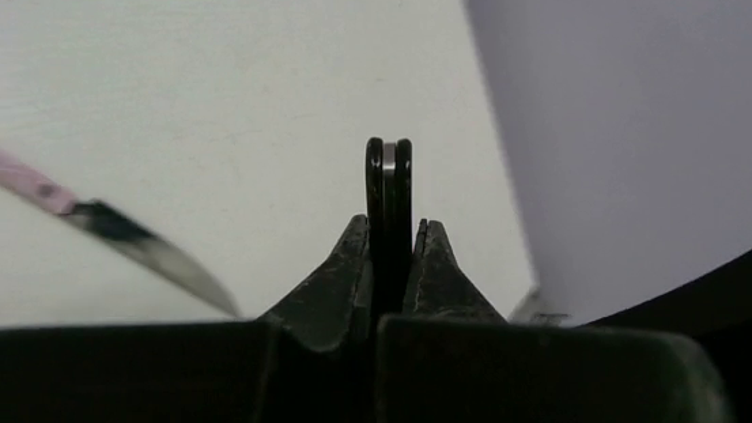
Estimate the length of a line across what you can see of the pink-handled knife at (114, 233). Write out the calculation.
Actual span: about 1.6 cm
Opposite edges: (108, 244), (125, 216)
Apparent span = sqrt((125 - 108)^2 + (244 - 216)^2) = 33 px
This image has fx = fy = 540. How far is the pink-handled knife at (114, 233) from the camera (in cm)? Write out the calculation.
Depth = focal length * actual span / apparent span = 540 * 1.6 / 33 = 26.2 cm
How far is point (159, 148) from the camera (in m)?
0.303
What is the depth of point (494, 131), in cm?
63.8
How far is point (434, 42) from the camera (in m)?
0.554
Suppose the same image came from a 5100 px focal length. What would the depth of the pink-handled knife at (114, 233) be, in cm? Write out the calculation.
Depth = focal length * actual span / apparent span = 5100 * 1.6 / 33 = 247.3 cm
